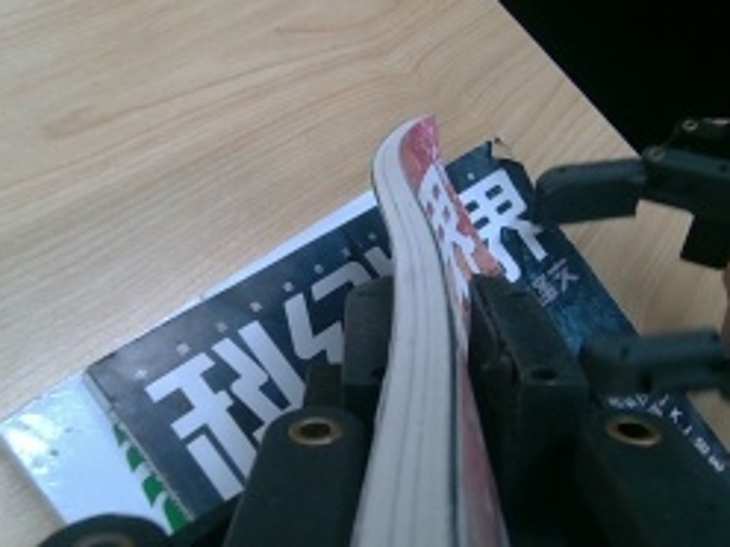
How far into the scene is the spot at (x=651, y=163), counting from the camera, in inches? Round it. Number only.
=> 9
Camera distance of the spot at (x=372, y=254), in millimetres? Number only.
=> 220
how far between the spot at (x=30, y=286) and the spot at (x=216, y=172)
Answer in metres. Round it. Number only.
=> 0.08
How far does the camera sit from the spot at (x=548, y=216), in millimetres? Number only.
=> 245
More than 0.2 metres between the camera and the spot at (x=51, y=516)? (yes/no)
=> no
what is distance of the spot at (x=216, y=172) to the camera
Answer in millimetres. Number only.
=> 239
